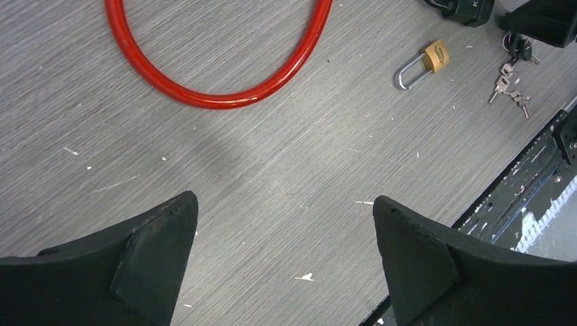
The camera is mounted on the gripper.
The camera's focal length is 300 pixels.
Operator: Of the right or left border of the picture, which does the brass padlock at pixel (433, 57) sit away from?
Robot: left
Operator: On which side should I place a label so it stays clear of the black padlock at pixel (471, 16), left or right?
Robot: left
